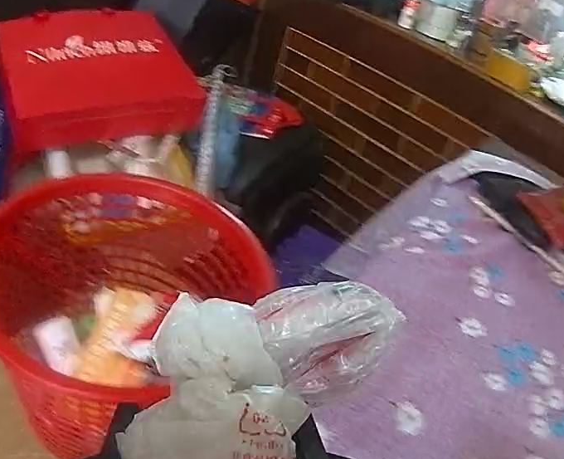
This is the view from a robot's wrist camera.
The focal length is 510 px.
farther from viewpoint point [385, 236] vs point [300, 233]: Point [300, 233].
point [250, 417] depth from viewpoint: 9.0 centimetres.
point [93, 341] camera distance: 32.8 centimetres.
point [86, 207] range from camera: 38.3 centimetres.
